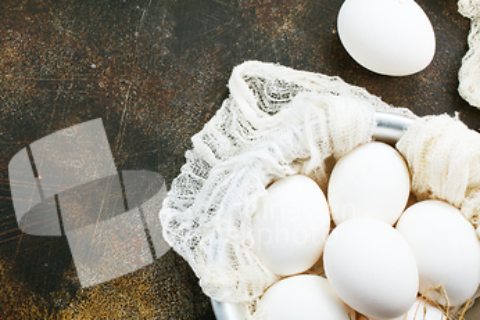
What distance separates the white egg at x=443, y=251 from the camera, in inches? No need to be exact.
It's about 11 inches away.
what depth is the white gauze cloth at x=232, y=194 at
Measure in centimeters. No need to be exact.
Its depth is about 30 centimeters.
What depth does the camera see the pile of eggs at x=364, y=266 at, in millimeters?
It's 268 millimeters away.
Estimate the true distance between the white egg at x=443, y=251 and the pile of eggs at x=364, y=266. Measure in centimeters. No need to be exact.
I get 5 centimeters.
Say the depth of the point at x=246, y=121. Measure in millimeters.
It's roughly 348 millimeters from the lens.
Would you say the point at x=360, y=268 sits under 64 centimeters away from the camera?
yes
